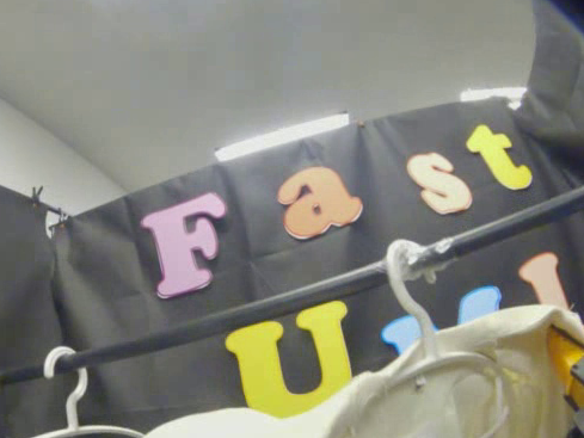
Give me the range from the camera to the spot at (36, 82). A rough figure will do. 184 centimeters.
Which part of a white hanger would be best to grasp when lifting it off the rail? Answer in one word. Hook
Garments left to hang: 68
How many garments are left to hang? 68 garments
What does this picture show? White hangers and pale cream fabric are on a dark rail in front of a black backdrop decorated with colourful cut-out letters.
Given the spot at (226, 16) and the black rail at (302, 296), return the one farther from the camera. The spot at (226, 16).
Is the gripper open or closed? It can't be told, because the gripper's jaws aren't clearly in view.
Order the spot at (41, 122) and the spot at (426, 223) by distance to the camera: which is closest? The spot at (426, 223).
